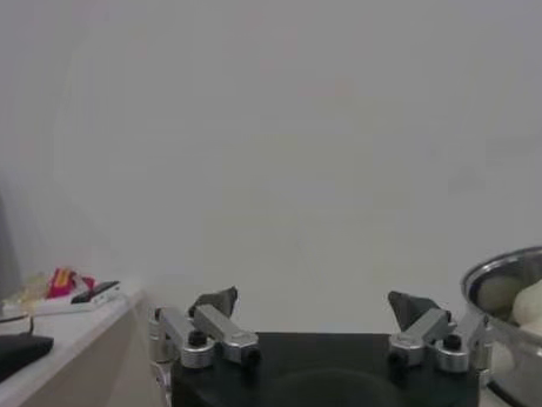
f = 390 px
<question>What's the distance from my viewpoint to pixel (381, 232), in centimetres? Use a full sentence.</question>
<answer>The camera is separated from pixel (381, 232) by 65.0 centimetres.</answer>
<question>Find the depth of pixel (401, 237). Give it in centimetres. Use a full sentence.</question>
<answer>The range from the camera to pixel (401, 237) is 64.6 centimetres.</answer>
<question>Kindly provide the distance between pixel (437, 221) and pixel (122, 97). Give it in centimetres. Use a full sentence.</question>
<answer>The direct distance between pixel (437, 221) and pixel (122, 97) works out to 57.8 centimetres.</answer>
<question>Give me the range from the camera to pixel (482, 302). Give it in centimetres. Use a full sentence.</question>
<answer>Pixel (482, 302) is at a depth of 42.3 centimetres.</answer>
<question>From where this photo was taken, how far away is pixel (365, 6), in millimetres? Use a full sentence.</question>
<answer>The estimated depth of pixel (365, 6) from the camera is 604 millimetres.</answer>
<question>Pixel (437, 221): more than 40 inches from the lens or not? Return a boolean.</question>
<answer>false</answer>
